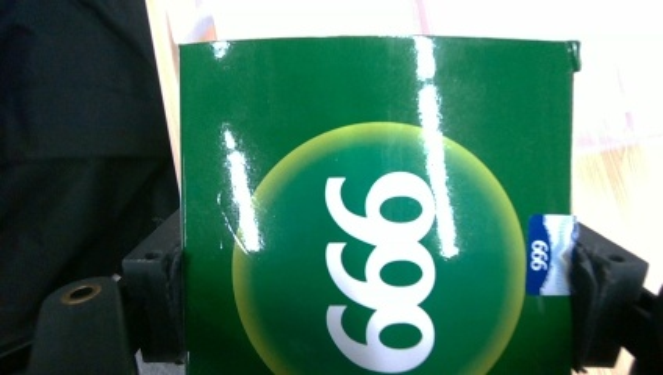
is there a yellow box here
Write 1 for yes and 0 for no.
0

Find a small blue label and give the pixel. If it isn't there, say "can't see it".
(x=548, y=255)

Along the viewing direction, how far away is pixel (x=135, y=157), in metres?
0.300 m

